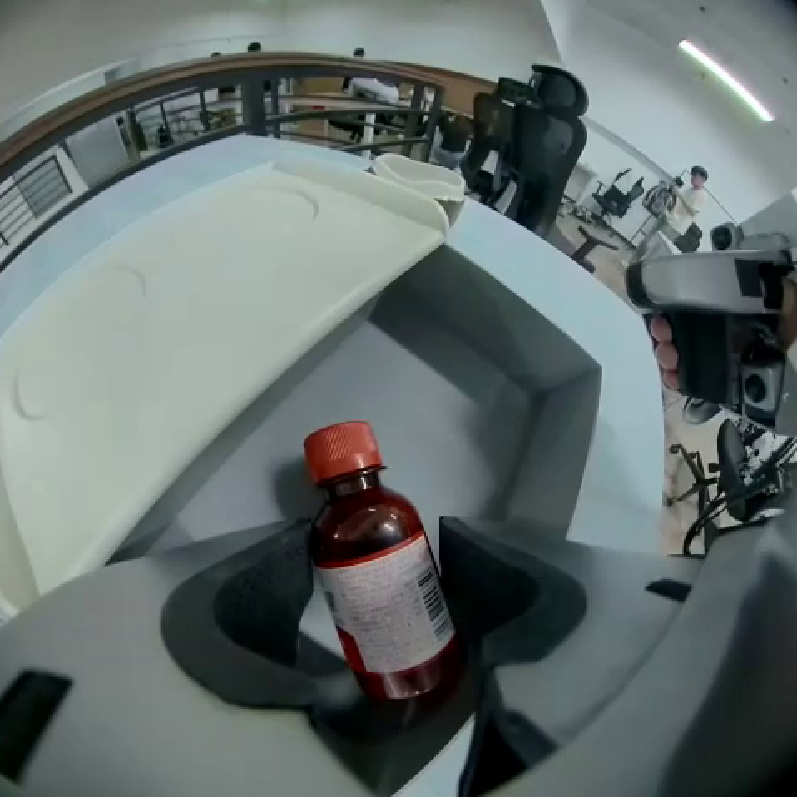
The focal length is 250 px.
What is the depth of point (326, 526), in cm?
8.2
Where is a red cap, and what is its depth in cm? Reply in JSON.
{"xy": [343, 451], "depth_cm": 8.7}
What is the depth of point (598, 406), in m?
0.108
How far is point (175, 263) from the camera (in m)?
0.086
